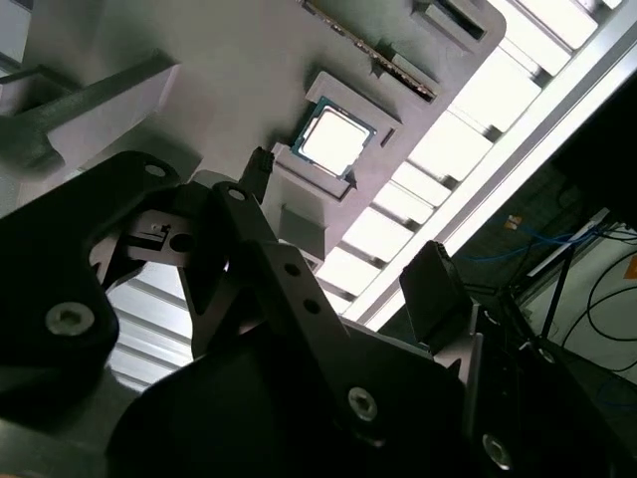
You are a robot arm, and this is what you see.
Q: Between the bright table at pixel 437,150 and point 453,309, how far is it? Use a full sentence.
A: The bright table at pixel 437,150 lies at a distance from point 453,309 of about 15.6 cm.
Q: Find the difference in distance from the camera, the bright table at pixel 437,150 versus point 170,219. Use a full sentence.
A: The front-to-back separation from point 170,219 back to the bright table at pixel 437,150 is 15.5 cm.
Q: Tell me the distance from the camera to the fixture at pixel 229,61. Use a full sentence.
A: The z-distance from the camera to the fixture at pixel 229,61 is 21.9 cm.
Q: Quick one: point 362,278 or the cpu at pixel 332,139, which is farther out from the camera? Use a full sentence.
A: Between the cpu at pixel 332,139 and point 362,278, the object deeper in the scene is point 362,278.
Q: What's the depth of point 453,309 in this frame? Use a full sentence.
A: Relative to the camera, point 453,309 sits at a depth of 12.4 cm.
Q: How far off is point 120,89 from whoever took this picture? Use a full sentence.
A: Measured from the camera, point 120,89 is 16.4 cm away.
